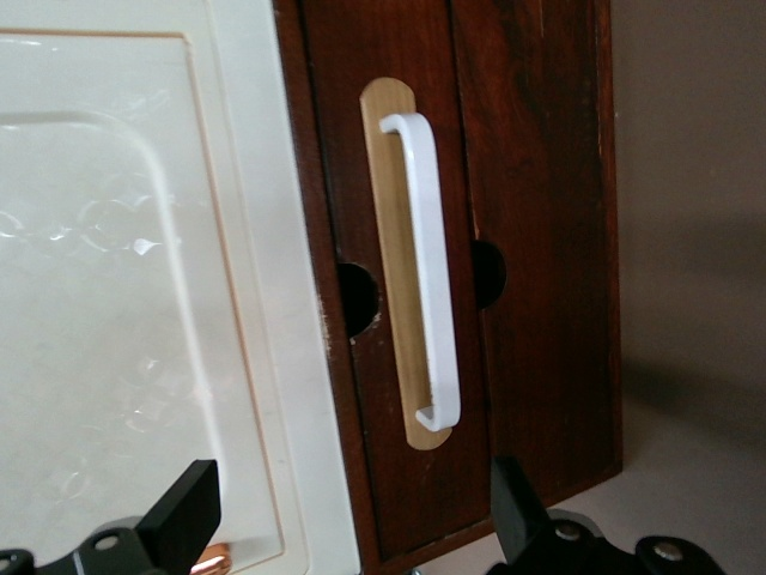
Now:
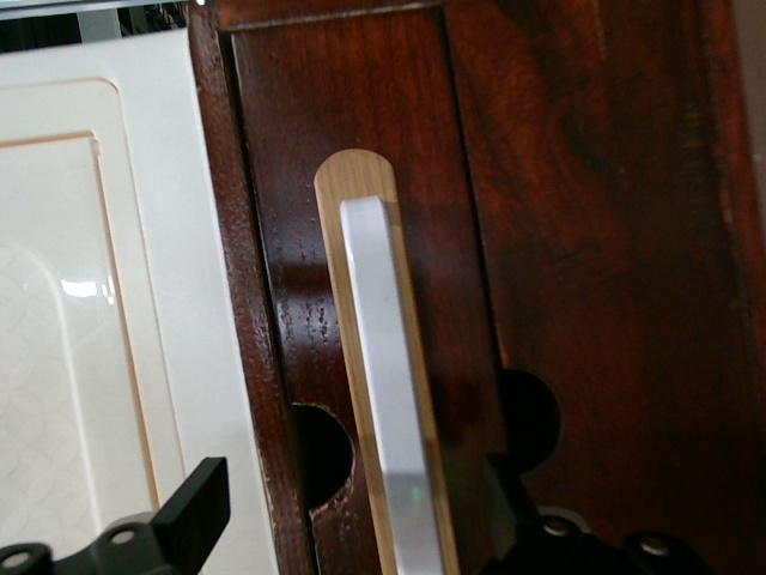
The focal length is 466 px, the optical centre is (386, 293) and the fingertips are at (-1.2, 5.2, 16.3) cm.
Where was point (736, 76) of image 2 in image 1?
[610, 61]
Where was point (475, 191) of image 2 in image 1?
[464, 118]
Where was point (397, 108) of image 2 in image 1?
[416, 51]
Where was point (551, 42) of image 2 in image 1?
[513, 18]
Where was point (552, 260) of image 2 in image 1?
[506, 170]
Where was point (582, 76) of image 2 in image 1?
[529, 46]
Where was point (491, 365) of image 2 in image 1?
[467, 238]
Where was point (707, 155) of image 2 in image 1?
[593, 110]
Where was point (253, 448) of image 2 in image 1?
[313, 295]
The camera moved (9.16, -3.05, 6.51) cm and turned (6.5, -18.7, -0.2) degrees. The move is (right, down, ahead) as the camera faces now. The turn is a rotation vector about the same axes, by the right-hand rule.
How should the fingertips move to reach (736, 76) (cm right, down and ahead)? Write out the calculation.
Same point in image 1: (610, 61)
Lens distortion: small
With the camera's turn undone = (610, 61) rotated by (-6.5, 18.7, 0.2) degrees = (821, 77)
Shift in x = 821 - 736 = 85 px
Pixels from centre = 821 - 386 = 435 px
Depth = (focal length · move right - pixels from centre · move ahead) / shift = (466 · 9.16 - 435 · 6.51) / 85 = (4268.56 - 2831.85) / 85 = 1436.71 / 85 = 16.9 cm
Right of the camera ≈ 12.8 cm
Down from the camera ≈ -8.0 cm
Offset = (right, down, depth) - fingertips = (12.8, -8.0, 16.9) - (-1.2, 5.2, 16.3) = (14.0, -13.2, 0.6) cm
Between the fingers? no
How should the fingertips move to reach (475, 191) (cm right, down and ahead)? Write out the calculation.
Same point in image 1: (464, 118)
Lens distortion: small
With the camera's turn undone = (464, 118) rotated by (-6.5, 18.7, 0.2) degrees = (630, 161)
Shift in x = 630 - 475 = 155 px
Pixels from centre = 630 - 386 = 244 px
Depth = (focal length · move right - pixels from centre · move ahead) / shift = (466 · 9.16 - 244 · 6.51) / 155 = (4268.56 - 1588.44) / 155 = 2680.12 / 155 = 17.3 cm
Right of the camera = (x - centre x) · depth / focal length = (475 - 386) · 17.3 / 466 = 3.3 cm
Down from the camera = (y - centre y) · depth / focal length = (191 - 293) · 17.3 / 466 = -3.8 cm
Offset = (right, down, depth) - fingertips = (3.3, -3.8, 17.3) - (-1.2, 5.2, 16.3) = (4.5, -9.0, 1.0) cm
Between the fingers? no
